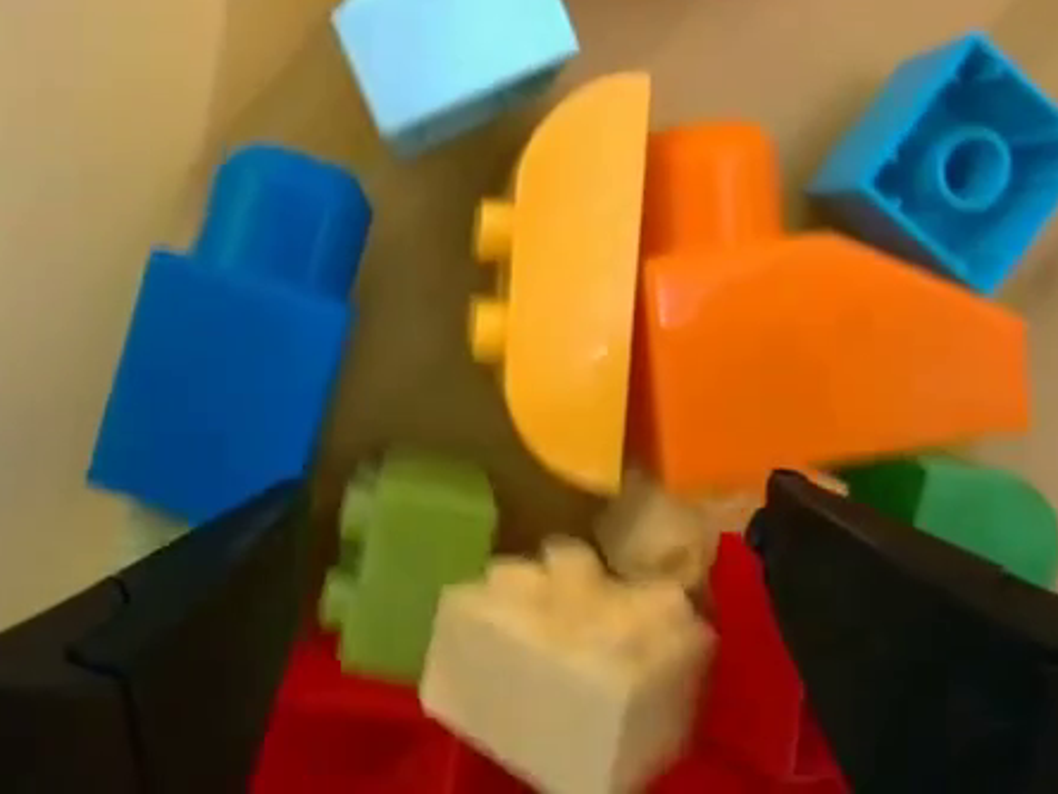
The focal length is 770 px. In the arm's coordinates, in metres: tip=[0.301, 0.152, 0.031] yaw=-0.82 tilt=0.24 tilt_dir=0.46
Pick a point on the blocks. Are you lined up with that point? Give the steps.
Blocks: pixel (599, 389)
Where the gripper would land: (496, 437)
Offset right in the image ≈ 0.012 m
Offset up in the image ≈ 0.015 m
Image right, in the arm's axes = (cos(yaw), sin(yaw)) = (cos(-0.82), sin(-0.82)) = (0.682, -0.731)
Image up, in the arm's axes = (-sin(yaw), cos(yaw)) = (0.731, 0.682)
Move = offset right * image right + offset up * image up = 0.012 * (0.682, -0.731) + 0.015 * (0.731, 0.682) = (0.019, 0.001) m
Goal = tip + move = (0.301, 0.152) + (0.019, 0.001) = (0.320, 0.153) m
Length of the move = sqrt(0.019^2 + 0.001^2) = 0.019 m
Lined up (within 0.02 m)? 0.019 < 0.02, so yes
